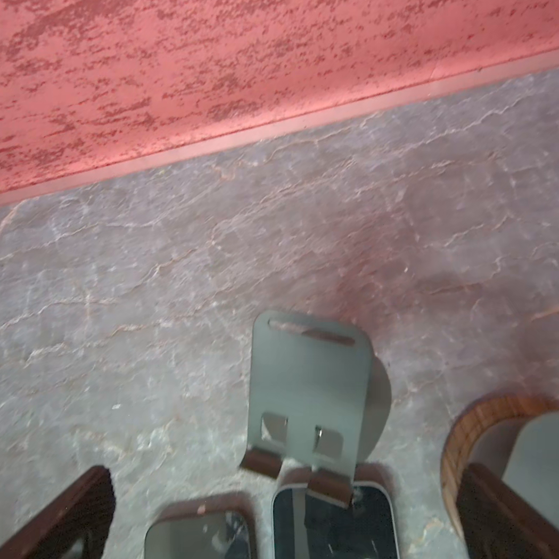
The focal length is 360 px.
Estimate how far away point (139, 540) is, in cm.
23.9
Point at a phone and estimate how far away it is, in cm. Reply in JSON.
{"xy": [337, 552], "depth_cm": 20.3}
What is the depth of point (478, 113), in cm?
28.9
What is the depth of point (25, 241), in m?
0.363
